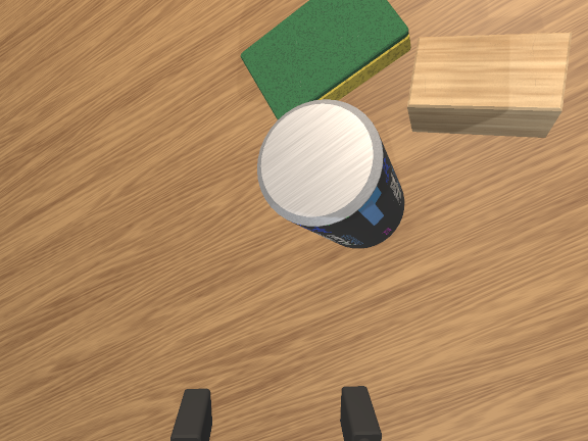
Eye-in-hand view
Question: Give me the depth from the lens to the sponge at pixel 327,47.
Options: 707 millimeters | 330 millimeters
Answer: 330 millimeters

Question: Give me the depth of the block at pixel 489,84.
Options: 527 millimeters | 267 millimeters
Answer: 267 millimeters

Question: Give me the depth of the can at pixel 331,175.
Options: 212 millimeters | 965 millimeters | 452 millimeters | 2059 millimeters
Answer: 212 millimeters

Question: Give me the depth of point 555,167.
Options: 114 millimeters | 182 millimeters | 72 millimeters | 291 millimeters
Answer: 291 millimeters

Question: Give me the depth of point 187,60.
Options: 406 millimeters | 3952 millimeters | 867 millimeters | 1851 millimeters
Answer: 406 millimeters

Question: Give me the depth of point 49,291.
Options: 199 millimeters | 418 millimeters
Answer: 418 millimeters

